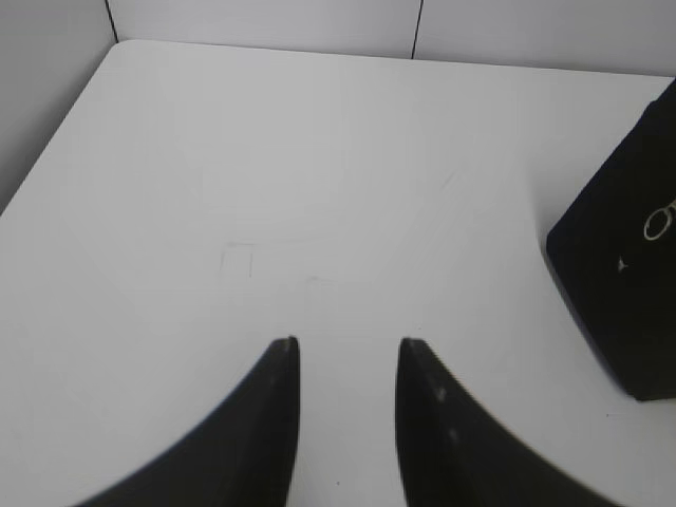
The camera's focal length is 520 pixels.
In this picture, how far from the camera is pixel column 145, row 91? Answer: 64.9 centimeters
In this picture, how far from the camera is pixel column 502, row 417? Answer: 36.8 centimeters
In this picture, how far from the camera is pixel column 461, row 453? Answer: 7.4 centimeters
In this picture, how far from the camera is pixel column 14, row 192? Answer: 55.6 centimeters
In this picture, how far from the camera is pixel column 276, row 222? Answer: 49.5 centimeters
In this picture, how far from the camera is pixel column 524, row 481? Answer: 6.7 centimeters
